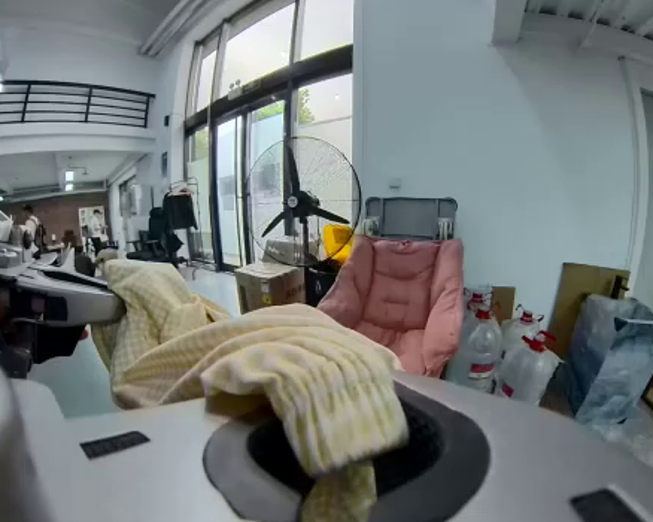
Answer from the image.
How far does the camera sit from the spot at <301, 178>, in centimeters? 144.6 cm
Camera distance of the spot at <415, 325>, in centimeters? 109.7 cm
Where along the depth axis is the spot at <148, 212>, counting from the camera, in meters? 4.067 m
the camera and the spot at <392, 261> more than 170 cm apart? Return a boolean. false
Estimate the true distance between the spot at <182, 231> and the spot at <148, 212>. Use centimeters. 97.3 cm
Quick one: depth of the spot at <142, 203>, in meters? 4.120 m
